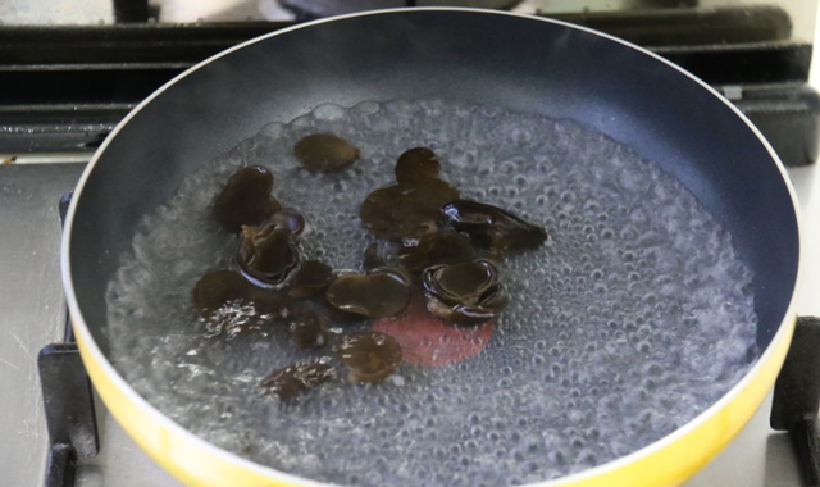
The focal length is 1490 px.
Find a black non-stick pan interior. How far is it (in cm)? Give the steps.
Location: (440, 72)
Endpoints: (127, 123), (762, 144)
Apparent size = √((762 − 127)² + (144 − 123)²) = 635 px
Physical size ≈ 26.0 cm
Distance from the camera = focal length × physical size ÷ apparent size = 1490 × 26.0 ÷ 635 = 61.0 cm
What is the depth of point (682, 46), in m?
0.676
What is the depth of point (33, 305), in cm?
61.7
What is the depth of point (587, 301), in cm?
54.8
